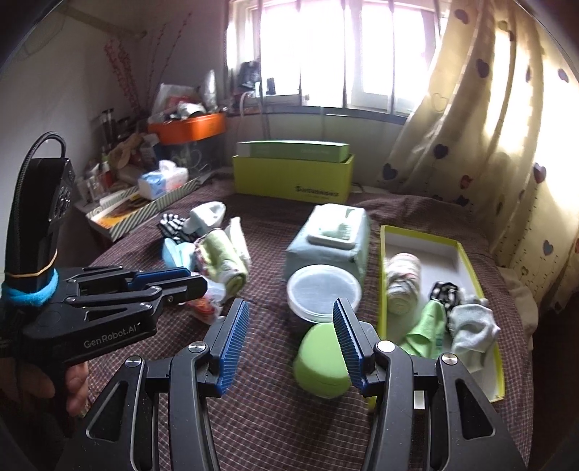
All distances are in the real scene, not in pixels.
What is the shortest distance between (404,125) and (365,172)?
0.625 ft

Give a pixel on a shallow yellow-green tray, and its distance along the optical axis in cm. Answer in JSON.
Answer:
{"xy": [441, 263], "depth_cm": 31.4}

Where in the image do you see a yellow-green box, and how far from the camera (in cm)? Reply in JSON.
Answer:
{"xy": [293, 177], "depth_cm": 47.5}

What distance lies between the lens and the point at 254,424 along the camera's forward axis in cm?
15.1

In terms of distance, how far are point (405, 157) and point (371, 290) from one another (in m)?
0.439

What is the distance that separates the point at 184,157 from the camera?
2.209ft

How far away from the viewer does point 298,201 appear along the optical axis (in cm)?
49.3

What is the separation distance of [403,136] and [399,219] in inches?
11.06

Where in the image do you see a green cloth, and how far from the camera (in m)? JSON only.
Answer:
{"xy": [428, 327], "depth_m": 0.192}

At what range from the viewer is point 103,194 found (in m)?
0.586

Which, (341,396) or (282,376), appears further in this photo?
(282,376)

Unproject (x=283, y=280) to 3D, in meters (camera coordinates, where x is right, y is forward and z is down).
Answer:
(-0.008, 0.296, 0.047)

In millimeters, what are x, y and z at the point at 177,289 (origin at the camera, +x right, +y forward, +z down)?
(-84, 150, 33)

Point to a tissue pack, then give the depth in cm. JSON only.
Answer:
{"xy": [163, 181], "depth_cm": 55.1}

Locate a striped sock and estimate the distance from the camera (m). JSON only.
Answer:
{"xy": [445, 291], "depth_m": 0.237}

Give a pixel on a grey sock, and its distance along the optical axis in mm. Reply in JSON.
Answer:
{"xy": [472, 326], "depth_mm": 168}

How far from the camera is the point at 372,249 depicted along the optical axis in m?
0.353

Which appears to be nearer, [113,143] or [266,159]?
[266,159]

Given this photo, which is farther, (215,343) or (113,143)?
(113,143)

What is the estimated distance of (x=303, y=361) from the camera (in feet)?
0.504

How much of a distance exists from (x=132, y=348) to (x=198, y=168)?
0.666m

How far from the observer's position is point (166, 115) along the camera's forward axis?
594mm

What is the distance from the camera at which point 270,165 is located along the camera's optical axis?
1.570 ft
